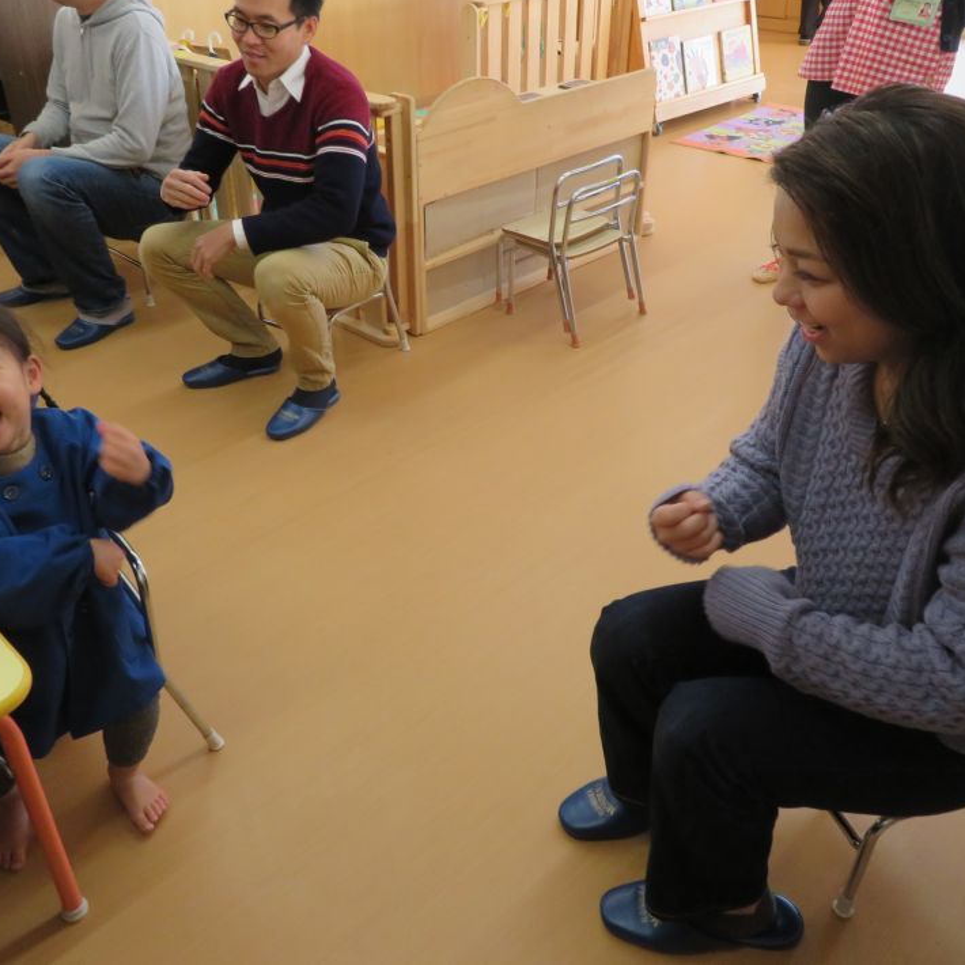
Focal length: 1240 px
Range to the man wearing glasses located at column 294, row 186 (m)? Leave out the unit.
2.85
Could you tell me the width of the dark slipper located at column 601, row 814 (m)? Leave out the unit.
0.09
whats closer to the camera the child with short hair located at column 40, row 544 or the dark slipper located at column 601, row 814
child with short hair
